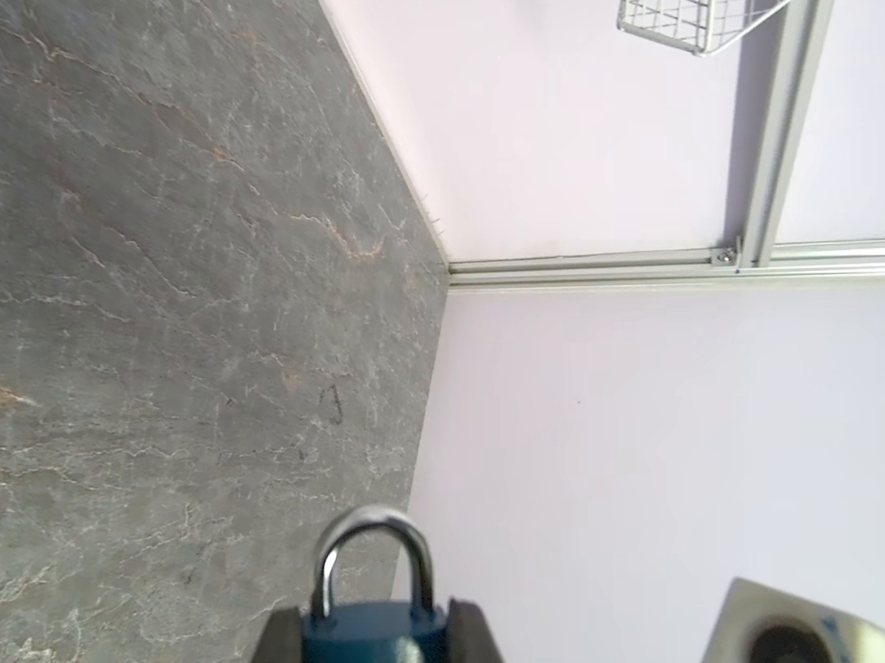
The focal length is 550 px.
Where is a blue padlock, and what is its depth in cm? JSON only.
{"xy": [371, 645], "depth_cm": 8.2}
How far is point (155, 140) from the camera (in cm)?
34.4
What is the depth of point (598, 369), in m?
0.735
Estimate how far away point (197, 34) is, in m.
0.375
